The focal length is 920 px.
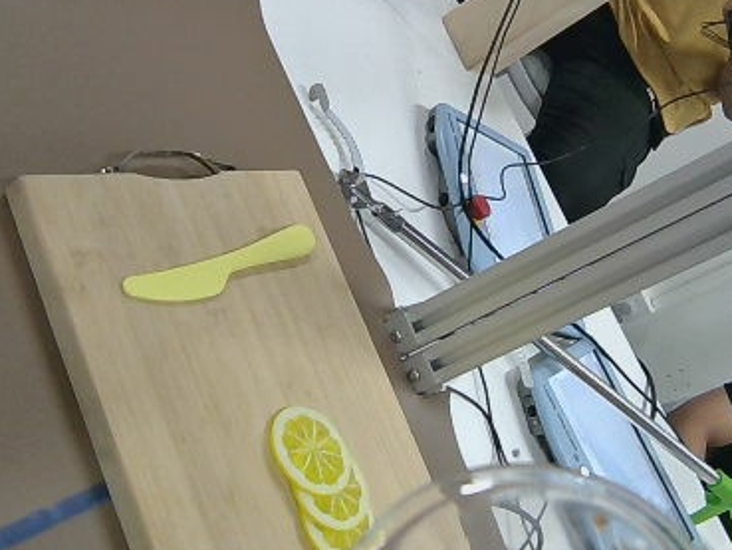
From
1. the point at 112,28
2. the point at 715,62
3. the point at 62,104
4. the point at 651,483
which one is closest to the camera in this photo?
the point at 62,104

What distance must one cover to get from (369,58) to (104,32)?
0.53 metres

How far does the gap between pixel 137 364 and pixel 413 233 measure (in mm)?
495

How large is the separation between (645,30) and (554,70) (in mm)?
177

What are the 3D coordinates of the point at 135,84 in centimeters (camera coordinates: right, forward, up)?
(-15.6, 63.1, 13.0)

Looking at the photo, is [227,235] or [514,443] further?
[514,443]

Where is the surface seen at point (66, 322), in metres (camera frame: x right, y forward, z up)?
(-0.155, 0.495, -0.024)

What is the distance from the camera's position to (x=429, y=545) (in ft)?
0.91

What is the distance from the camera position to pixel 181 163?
627mm

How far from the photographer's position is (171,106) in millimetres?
650

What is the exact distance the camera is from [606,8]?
5.326 ft

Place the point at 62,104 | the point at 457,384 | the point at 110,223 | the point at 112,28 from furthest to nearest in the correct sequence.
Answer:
the point at 457,384, the point at 112,28, the point at 62,104, the point at 110,223

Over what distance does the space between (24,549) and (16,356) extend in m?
0.09

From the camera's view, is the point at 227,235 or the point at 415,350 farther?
the point at 415,350

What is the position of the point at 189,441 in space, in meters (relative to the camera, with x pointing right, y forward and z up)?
(-0.095, 0.517, -0.090)

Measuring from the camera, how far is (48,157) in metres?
0.55

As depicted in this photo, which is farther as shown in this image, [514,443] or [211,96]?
[514,443]

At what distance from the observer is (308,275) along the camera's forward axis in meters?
0.66

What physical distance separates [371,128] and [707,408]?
849 millimetres

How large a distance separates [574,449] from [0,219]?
70.7 centimetres

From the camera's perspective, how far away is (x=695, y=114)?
167.6cm

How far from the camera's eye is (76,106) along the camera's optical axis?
1.914 feet

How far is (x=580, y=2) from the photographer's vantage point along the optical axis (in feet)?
4.12
